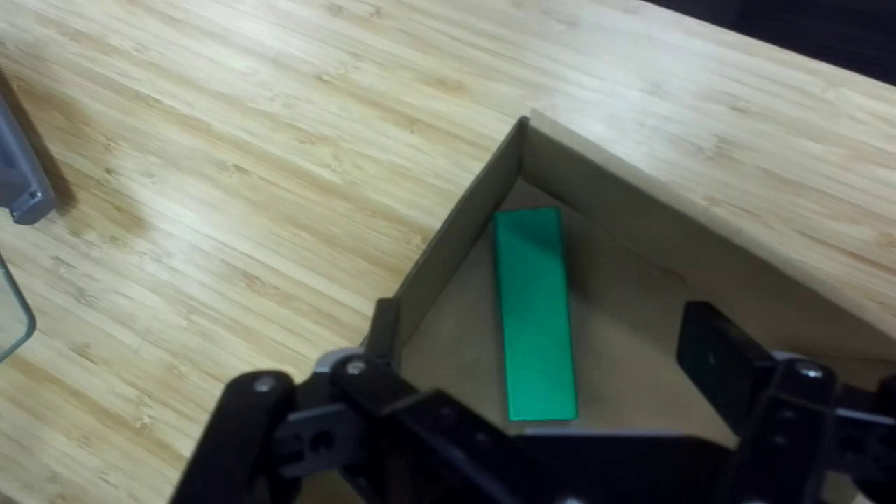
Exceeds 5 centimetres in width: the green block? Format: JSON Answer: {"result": false}
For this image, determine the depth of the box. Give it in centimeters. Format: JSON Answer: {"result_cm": 22.4}
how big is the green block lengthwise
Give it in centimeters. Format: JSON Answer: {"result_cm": 9.0}
